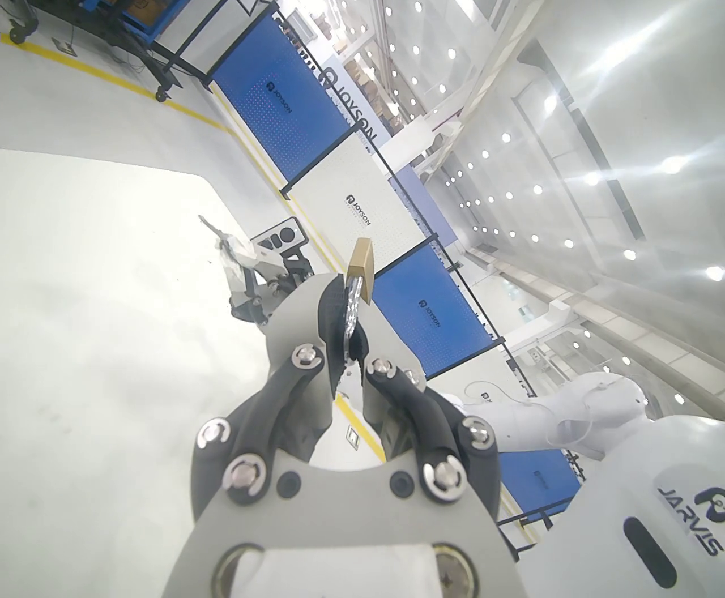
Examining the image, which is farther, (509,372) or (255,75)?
(509,372)

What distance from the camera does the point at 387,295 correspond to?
130.26 inches

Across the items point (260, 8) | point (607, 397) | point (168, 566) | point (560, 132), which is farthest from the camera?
point (560, 132)

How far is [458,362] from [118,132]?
12.212 ft

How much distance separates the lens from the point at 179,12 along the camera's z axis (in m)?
2.037

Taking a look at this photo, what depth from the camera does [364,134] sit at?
9.138 feet

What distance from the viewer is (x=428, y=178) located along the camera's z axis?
21.837 ft

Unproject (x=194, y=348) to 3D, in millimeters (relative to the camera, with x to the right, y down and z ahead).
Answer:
(-246, 78, 416)

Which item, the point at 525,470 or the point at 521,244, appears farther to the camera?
the point at 521,244

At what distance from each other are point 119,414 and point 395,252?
2999mm

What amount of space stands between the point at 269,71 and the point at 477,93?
324.0cm

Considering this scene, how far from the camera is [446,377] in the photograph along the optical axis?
3.504m

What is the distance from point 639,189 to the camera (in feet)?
9.349

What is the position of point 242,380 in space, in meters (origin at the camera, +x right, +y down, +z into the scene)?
(-0.191, 0.142, 0.465)

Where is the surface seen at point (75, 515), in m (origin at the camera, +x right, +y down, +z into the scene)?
(-0.247, 0.194, 0.212)

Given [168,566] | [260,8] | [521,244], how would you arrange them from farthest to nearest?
[521,244]
[260,8]
[168,566]

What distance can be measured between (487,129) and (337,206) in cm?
373.9

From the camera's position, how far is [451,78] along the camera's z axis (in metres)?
4.495

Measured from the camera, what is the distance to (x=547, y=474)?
3.595 meters

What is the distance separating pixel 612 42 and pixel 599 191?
188.6 cm

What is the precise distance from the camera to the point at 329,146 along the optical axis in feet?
9.447

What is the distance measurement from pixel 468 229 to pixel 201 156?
6329mm
